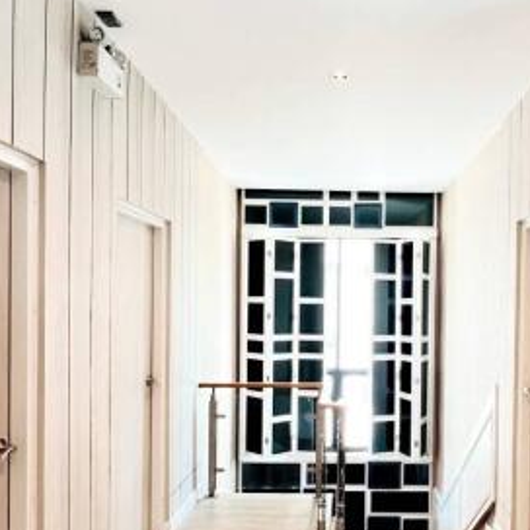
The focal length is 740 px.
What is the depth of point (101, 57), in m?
2.943
